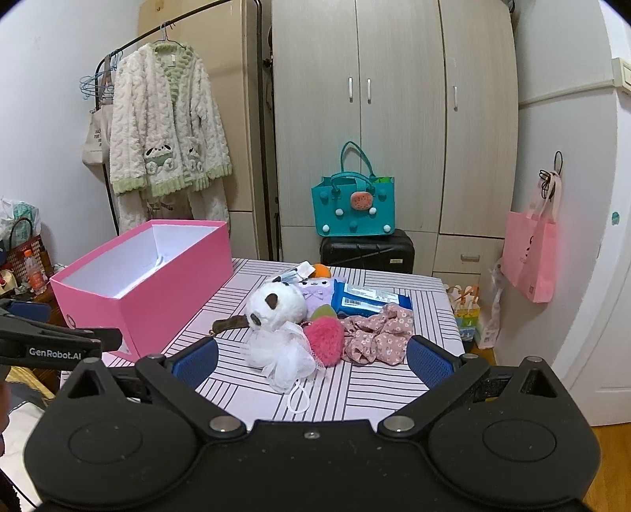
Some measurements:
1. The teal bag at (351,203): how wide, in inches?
About 11.6 inches.
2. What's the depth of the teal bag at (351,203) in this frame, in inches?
About 39.6 inches.
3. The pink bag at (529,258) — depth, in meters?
About 0.801 meters.
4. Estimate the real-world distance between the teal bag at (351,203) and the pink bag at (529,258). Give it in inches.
About 26.1 inches.
